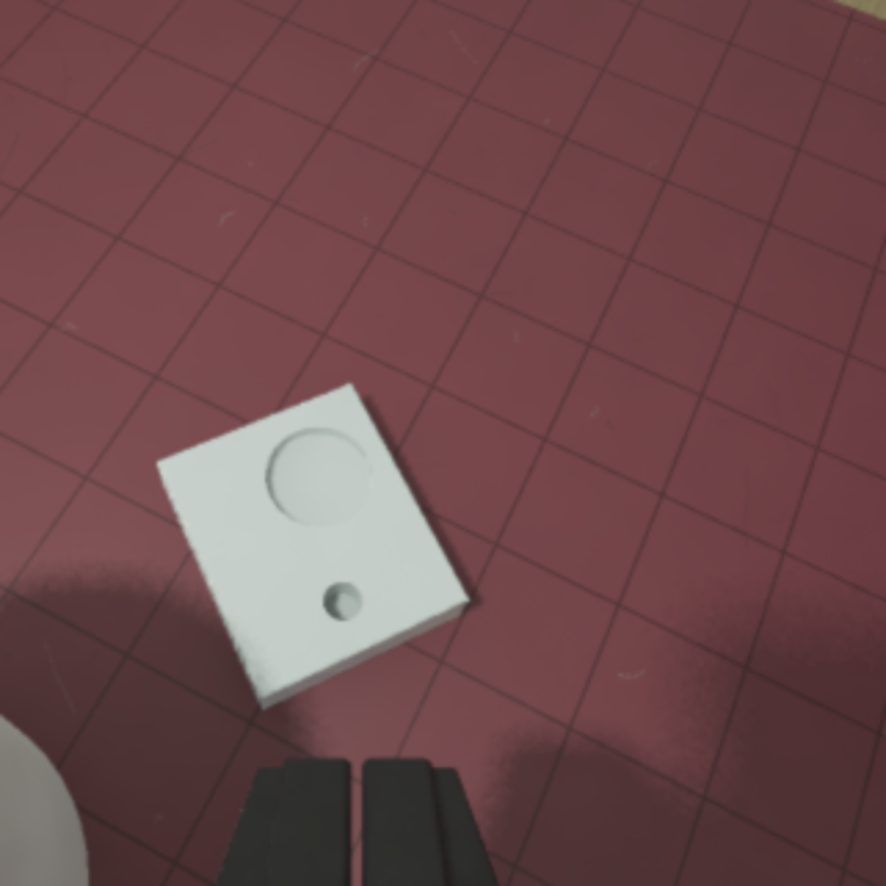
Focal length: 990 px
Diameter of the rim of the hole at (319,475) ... 2.8 cm
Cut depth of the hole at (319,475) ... 0.4 cm
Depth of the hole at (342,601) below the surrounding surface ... 1.0 cm
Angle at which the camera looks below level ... 64°
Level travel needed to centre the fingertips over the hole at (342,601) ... 5.7 cm
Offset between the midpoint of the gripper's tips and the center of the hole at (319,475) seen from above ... 9.0 cm
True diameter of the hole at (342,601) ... 1.0 cm
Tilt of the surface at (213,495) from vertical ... 90°
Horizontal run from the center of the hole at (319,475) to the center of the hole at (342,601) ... 3.3 cm
